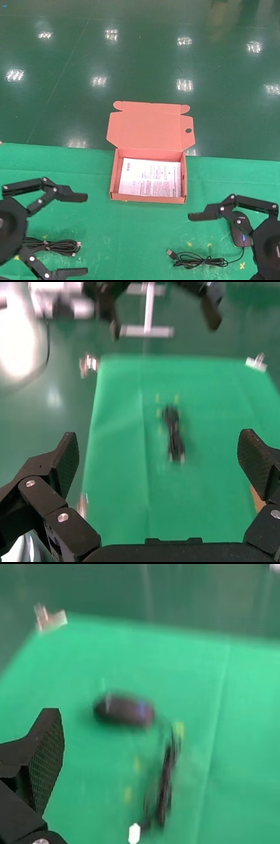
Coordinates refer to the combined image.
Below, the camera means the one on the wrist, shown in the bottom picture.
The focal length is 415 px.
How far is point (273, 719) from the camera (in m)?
0.693
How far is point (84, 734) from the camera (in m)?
0.670
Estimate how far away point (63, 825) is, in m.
0.562
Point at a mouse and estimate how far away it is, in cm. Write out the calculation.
Location: (124, 710)
Endpoints: (94, 704), (155, 716)
Span in the image = √((155 - 94)² + (716 - 704)²) = 62 px
Real span ≈ 10.3 cm
Distance = focal length · real span / span in the image = 415 · 10.3 / 62 = 68.9 cm
